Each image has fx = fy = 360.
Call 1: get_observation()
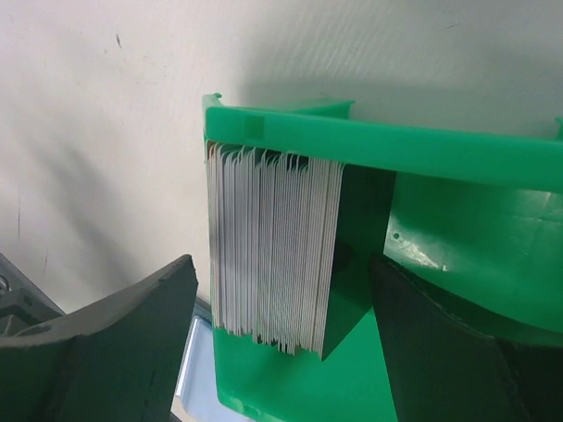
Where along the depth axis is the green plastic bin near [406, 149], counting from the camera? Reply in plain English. The distance between the lens and the green plastic bin near [406, 149] is 8.6 cm.
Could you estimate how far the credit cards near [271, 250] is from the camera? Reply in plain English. The scene depth at the credit cards near [271, 250] is 14.2 cm.
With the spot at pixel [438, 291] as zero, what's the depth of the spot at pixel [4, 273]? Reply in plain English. Relative to the camera, the spot at pixel [4, 273] is deeper than the spot at pixel [438, 291] by 27.6 cm.
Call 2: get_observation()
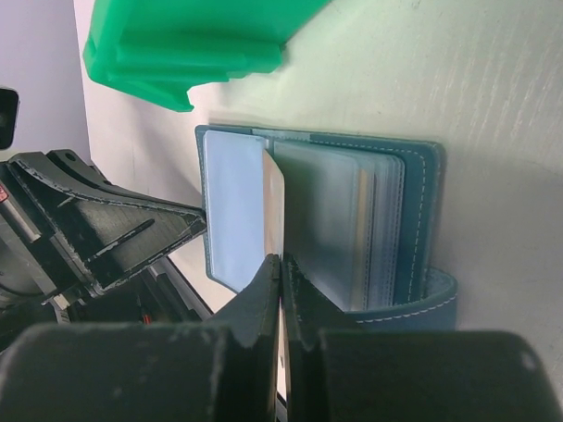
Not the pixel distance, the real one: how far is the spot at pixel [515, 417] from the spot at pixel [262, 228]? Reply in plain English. The Euclidean distance from the spot at pixel [515, 417] to the spot at pixel [262, 228] measures 16.4 cm.
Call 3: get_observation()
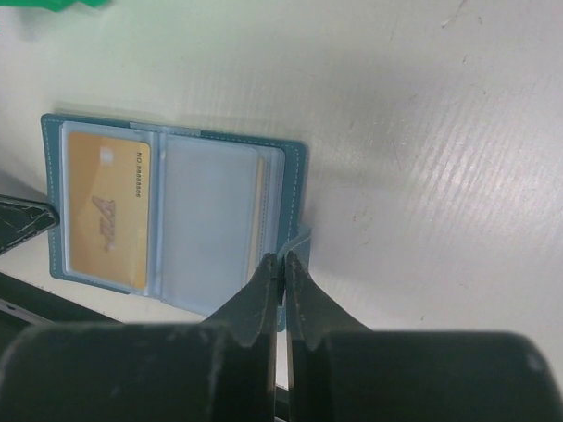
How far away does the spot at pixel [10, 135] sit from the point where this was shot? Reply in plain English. The camera is separated from the spot at pixel [10, 135] by 22.7 cm.
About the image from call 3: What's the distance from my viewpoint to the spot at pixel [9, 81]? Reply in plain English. The spot at pixel [9, 81] is at a depth of 22.1 cm.
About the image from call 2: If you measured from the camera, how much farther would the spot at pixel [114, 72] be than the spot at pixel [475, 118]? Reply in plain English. The additional distance from the camera to the spot at pixel [114, 72], beyond the spot at pixel [475, 118], is 2.2 cm.
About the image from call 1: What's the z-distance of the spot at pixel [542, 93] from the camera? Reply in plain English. The range from the camera to the spot at pixel [542, 93] is 13.0 cm.
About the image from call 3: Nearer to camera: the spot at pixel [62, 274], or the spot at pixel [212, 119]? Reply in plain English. When the spot at pixel [62, 274] and the spot at pixel [212, 119] are compared by distance to the camera, the closer is the spot at pixel [212, 119].
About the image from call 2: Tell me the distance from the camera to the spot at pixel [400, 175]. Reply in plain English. The spot at pixel [400, 175] is at a depth of 12.1 cm.
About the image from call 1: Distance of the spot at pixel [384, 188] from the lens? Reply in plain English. The z-distance from the camera to the spot at pixel [384, 188] is 15.5 cm.
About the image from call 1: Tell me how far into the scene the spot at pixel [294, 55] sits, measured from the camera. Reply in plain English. The distance between the lens and the spot at pixel [294, 55] is 16.9 cm.
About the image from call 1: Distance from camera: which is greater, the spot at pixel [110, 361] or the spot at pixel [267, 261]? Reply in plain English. As for the spot at pixel [110, 361] and the spot at pixel [267, 261], the farther away is the spot at pixel [267, 261].
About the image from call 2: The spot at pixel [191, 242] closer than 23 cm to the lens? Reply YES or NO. NO
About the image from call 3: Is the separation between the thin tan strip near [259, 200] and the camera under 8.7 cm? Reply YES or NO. NO
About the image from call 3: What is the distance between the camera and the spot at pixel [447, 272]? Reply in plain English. The photo places the spot at pixel [447, 272] at a depth of 17.9 cm.
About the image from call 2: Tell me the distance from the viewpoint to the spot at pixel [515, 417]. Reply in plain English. From the look of it, the spot at pixel [515, 417] is 2.8 cm from the camera.
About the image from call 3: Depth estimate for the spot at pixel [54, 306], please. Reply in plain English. The scene depth at the spot at pixel [54, 306] is 24.7 cm.
